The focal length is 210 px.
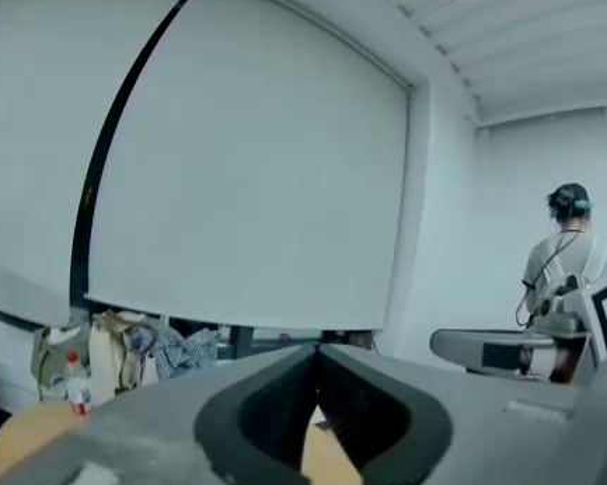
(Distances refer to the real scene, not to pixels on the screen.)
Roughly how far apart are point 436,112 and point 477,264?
135.2 centimetres

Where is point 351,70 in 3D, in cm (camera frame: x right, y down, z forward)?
(30.9, -112.7, 113.5)

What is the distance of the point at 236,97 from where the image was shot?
0.874m

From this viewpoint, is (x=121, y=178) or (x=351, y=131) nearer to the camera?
(x=121, y=178)

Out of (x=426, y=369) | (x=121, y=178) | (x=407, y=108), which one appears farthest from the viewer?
(x=407, y=108)

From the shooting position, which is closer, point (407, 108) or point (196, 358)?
point (196, 358)

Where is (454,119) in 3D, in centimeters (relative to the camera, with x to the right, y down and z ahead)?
(128.8, -104.4, 141.1)

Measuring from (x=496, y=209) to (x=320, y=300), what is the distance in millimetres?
1796

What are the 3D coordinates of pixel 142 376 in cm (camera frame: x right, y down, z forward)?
(-55.9, 46.7, 56.2)

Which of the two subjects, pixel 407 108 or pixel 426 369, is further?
pixel 407 108

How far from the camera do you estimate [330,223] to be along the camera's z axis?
3.751 feet

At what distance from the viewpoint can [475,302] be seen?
155.1 cm

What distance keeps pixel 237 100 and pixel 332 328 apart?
4.377ft

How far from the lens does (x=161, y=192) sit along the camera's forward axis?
801 millimetres

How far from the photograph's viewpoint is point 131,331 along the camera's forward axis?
0.651 m

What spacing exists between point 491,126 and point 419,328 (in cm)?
206.6

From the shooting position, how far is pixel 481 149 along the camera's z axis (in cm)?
159.3

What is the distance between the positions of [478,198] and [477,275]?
731mm

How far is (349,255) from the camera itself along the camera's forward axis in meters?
1.211

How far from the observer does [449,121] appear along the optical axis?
136.5 centimetres

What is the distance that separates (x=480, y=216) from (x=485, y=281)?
0.597 meters

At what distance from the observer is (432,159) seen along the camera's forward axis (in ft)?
4.107

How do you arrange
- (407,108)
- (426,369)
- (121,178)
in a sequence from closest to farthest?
(426,369)
(121,178)
(407,108)
